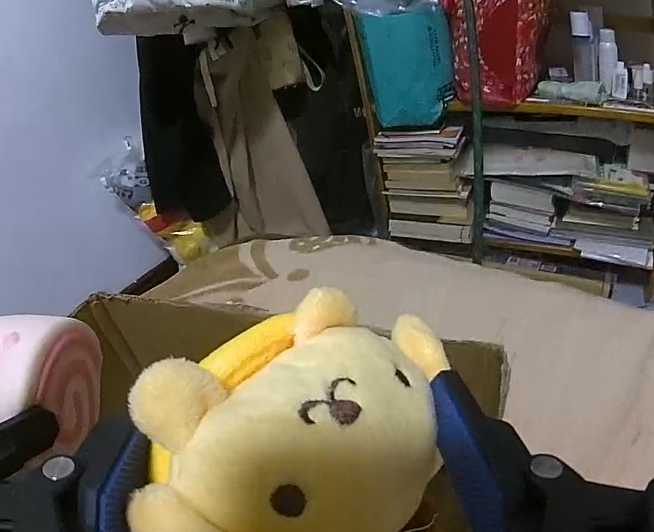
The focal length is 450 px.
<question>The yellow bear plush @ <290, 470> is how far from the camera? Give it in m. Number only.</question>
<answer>0.075</answer>
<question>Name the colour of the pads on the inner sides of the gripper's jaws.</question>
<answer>Blue</answer>
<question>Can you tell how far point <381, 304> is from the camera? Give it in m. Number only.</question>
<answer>0.404</answer>
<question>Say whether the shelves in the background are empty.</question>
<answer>No</answer>
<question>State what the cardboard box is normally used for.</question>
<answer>It is normally used for storing or carrying things.</answer>
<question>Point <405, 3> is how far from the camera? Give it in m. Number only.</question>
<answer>0.757</answer>
